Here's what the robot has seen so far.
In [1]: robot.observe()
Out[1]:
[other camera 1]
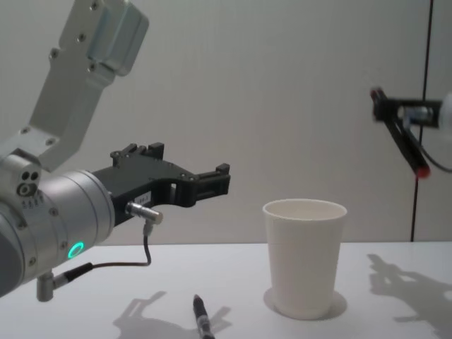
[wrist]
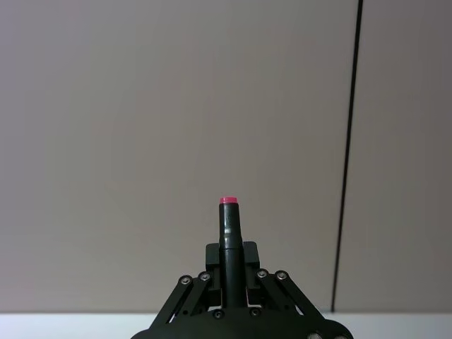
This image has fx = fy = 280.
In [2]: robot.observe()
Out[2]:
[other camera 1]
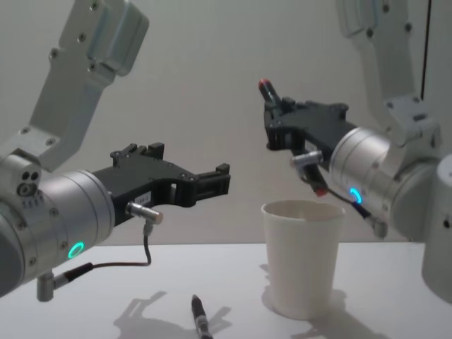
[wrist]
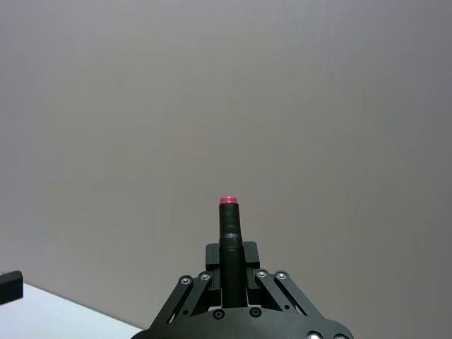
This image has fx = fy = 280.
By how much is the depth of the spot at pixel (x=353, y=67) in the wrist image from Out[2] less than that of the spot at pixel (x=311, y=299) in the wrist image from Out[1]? 10.1 centimetres.
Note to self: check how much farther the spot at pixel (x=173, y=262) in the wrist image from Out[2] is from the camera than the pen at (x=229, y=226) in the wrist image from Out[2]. 22.0 centimetres.
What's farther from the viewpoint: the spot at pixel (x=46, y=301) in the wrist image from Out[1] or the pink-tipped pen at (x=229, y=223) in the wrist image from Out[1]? The spot at pixel (x=46, y=301) in the wrist image from Out[1].
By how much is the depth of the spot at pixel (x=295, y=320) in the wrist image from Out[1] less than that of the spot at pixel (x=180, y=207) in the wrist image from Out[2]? 25.1 centimetres.
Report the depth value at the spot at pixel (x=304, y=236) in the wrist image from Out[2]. 32.1 centimetres.
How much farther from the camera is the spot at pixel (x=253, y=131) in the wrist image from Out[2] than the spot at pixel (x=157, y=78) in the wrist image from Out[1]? 5.8 centimetres.
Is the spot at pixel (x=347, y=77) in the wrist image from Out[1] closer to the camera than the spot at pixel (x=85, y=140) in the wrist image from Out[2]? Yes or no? Yes.
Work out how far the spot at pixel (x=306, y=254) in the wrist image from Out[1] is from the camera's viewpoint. 34.6 centimetres.
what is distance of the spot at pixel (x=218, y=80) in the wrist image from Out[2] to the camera 32.3 centimetres.
